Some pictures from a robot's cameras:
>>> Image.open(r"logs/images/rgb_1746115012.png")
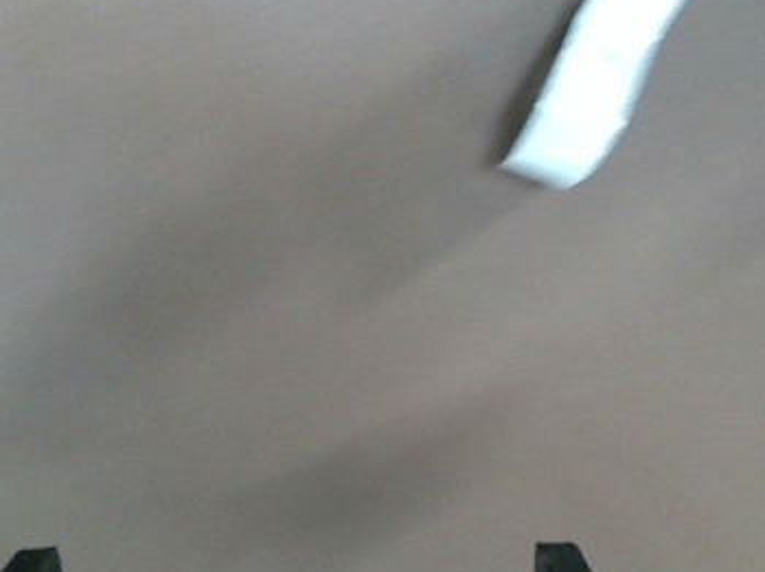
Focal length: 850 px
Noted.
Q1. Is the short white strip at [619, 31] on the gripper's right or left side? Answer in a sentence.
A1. The short white strip at [619, 31] lies to the gripper's right.

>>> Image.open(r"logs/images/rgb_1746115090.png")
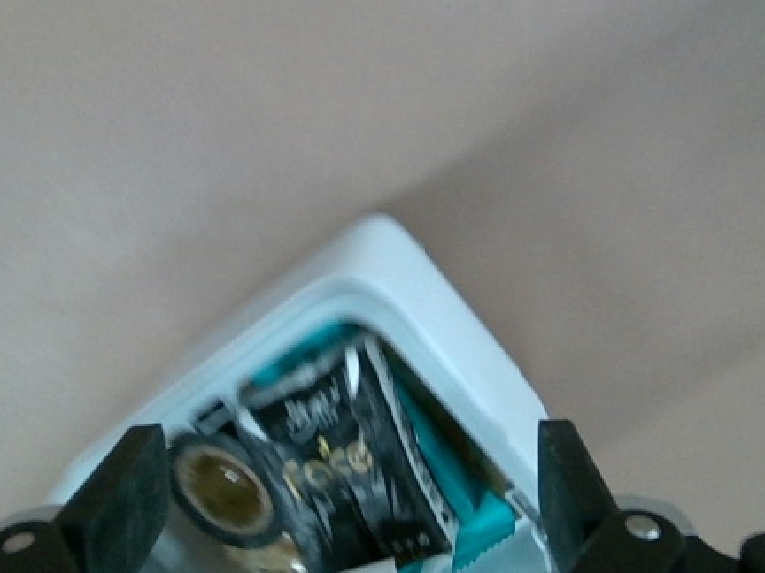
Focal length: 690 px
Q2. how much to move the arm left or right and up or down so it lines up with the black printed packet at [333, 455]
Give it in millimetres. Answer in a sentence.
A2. Lining up the fingers on the black printed packet at [333, 455] means moving them 11 millimeters left and 37 millimeters down.

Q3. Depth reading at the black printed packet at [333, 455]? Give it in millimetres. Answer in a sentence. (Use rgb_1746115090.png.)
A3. Seen from the camera, the black printed packet at [333, 455] lies at a depth of 230 millimeters.

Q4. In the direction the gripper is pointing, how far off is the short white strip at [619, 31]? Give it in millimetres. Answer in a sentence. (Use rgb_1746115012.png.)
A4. Projected onto the approach axis, the distance from the fingertips to the short white strip at [619, 31] comes to 45 millimeters.

